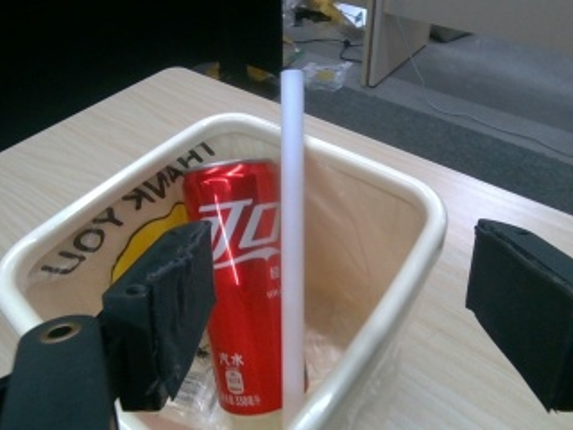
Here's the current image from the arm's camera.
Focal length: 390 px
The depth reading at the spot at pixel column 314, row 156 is 0.216 metres.
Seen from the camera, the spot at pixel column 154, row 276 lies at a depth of 0.071 metres.
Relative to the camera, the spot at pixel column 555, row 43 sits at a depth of 1.177 metres.
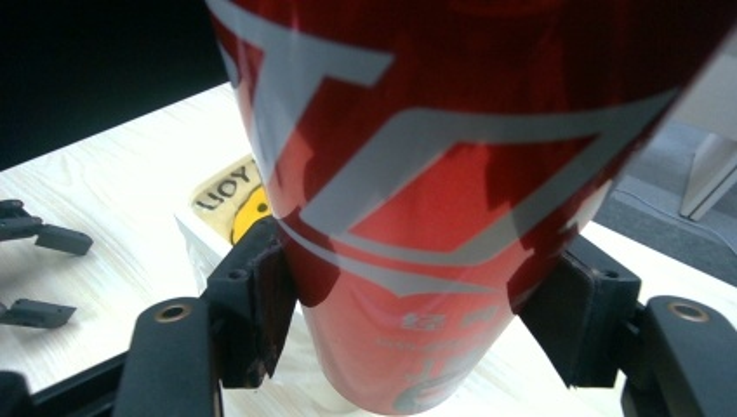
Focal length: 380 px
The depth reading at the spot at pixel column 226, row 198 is 0.267 metres.
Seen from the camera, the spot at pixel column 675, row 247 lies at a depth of 1.285 metres.
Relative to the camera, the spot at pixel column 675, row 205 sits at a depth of 1.434 metres.
